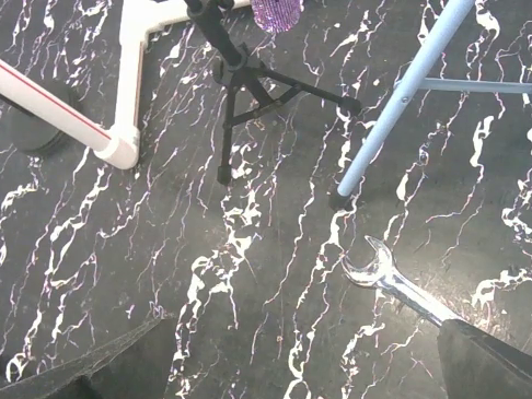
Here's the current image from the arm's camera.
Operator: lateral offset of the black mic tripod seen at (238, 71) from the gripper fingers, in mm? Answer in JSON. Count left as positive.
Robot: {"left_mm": 61}
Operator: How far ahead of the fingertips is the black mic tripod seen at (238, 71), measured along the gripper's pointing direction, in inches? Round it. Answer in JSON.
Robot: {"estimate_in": 13}
